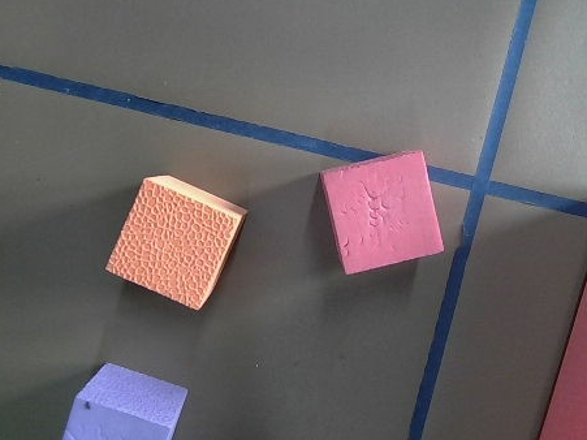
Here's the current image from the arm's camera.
i need the depth for pixel 404,102
[A] 0.271 m [B] 0.401 m [C] 0.183 m
Answer: [B] 0.401 m
Check which of pixel 548,332 and pixel 431,240 is farther from the camera.
[A] pixel 548,332 [B] pixel 431,240
Answer: [A] pixel 548,332
i need the depth for pixel 544,201
[A] 0.407 m [B] 0.622 m
Answer: [A] 0.407 m
Give the 3D distance separating pixel 362,328 and pixel 396,375.
[A] 0.082 m [B] 0.040 m [C] 0.165 m [D] 0.332 m
Answer: [B] 0.040 m
how far is pixel 404,102 from pixel 544,201 in real life
[A] 0.117 m [B] 0.068 m [C] 0.040 m [D] 0.199 m
Answer: [A] 0.117 m
